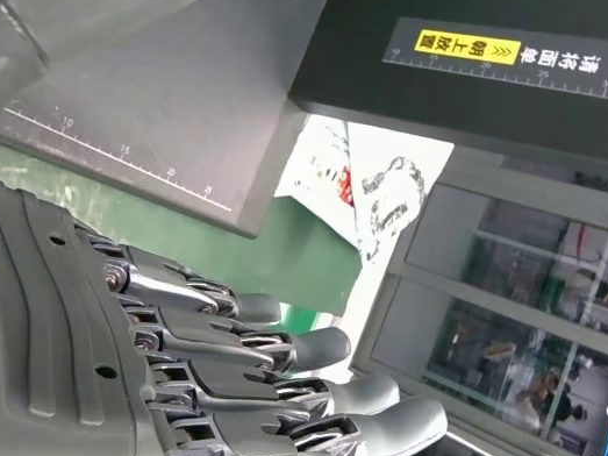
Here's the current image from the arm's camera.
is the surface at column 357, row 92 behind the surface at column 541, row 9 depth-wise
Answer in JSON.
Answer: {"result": true}
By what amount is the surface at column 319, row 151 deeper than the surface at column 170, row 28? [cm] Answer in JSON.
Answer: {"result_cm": 20.8}
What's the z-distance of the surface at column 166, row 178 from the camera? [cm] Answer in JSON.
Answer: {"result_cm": 44.6}
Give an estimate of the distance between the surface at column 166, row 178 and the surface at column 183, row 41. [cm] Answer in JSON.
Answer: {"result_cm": 11.7}
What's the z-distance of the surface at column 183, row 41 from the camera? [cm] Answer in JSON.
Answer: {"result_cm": 41.9}
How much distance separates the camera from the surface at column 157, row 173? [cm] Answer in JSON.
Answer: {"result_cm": 43.7}
